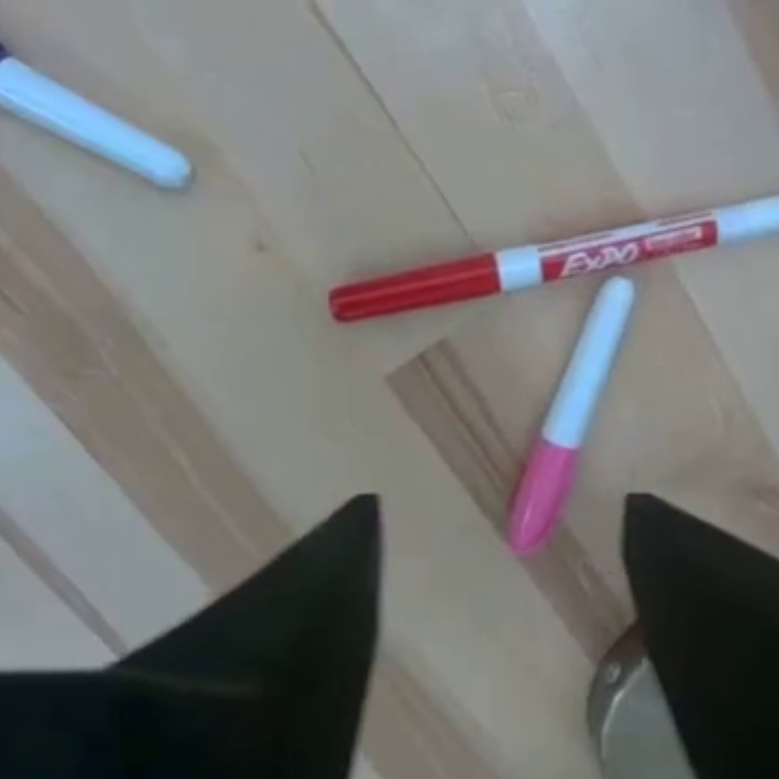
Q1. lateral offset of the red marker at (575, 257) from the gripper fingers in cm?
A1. 2.7 cm to the right.

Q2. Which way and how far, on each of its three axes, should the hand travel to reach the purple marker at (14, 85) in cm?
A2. 11.8 cm to the left, 6.7 cm up and 9.8 cm forward.

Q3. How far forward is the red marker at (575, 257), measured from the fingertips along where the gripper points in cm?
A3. About 9.6 cm.

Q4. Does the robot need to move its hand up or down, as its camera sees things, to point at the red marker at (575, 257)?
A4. Up.

